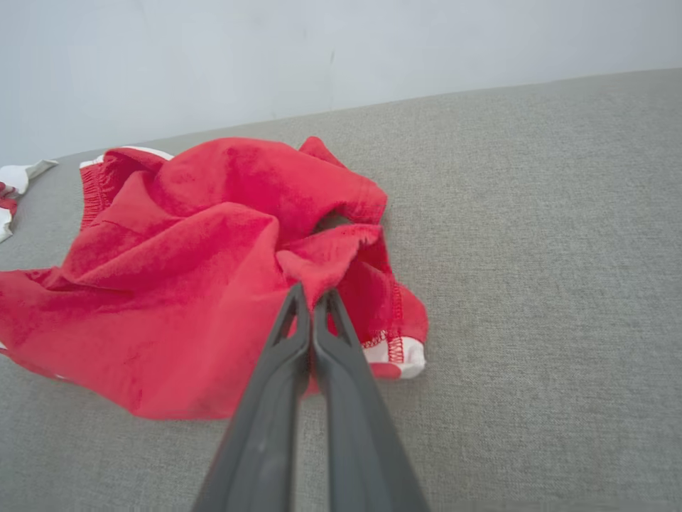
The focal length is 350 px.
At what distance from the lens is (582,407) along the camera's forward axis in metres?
0.160

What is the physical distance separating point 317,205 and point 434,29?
1.391ft

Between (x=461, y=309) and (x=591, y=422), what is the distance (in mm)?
79

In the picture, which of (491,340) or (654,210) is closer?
(491,340)

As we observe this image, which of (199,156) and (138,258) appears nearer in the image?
(138,258)

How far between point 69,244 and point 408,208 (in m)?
0.321

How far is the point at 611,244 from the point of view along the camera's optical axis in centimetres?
21.2

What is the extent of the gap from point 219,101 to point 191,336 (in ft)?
1.810

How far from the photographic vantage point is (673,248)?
203mm

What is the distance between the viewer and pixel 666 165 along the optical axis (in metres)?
0.249

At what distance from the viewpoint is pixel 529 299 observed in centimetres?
19.8

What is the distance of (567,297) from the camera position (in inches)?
7.65

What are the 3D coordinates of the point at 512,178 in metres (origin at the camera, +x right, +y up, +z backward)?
(0.126, 0.057, -0.265)

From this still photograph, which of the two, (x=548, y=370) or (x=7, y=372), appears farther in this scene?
(x=7, y=372)

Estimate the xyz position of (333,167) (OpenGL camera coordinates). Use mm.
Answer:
(-6, 61, -245)

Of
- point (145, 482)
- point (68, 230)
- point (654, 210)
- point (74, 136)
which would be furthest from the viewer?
point (74, 136)

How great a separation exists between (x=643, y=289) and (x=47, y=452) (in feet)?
1.211

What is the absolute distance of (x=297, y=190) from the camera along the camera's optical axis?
9.39 inches

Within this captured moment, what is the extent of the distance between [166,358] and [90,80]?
0.679 metres

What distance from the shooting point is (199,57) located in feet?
1.895

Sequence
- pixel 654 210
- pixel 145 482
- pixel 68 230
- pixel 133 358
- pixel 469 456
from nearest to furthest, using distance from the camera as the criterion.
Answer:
pixel 469 456, pixel 145 482, pixel 133 358, pixel 654 210, pixel 68 230

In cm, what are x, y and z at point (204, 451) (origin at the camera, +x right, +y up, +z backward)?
(-7.6, -10.9, -18.1)

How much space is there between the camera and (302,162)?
9.70 inches
